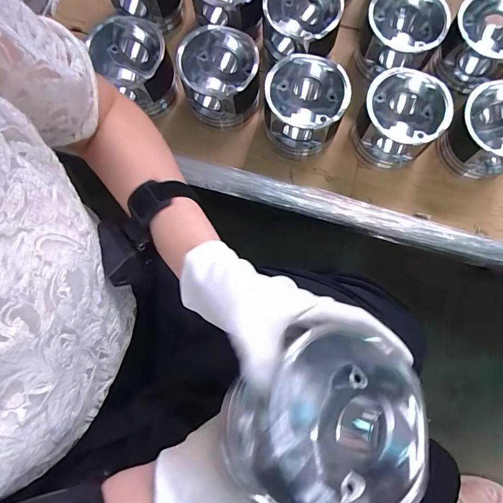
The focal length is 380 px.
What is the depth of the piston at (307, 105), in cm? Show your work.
Edges: (307, 54), (307, 157)
Actual size ≈ 14.7 cm
Apparent size = 157 − 54 = 103 px
Depth = focal length × actual size ÷ apparent size = 380 × 14.7 ÷ 103 = 54.2 cm
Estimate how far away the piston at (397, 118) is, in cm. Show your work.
Edges: (355, 120), (452, 119)
Actual size ≈ 14.1 cm
Apparent size = √((452 − 355)² + (120 − 119)²) = 97 px
Depth = focal length × actual size ÷ apparent size = 380 × 14.1 ÷ 97 = 55.2 cm
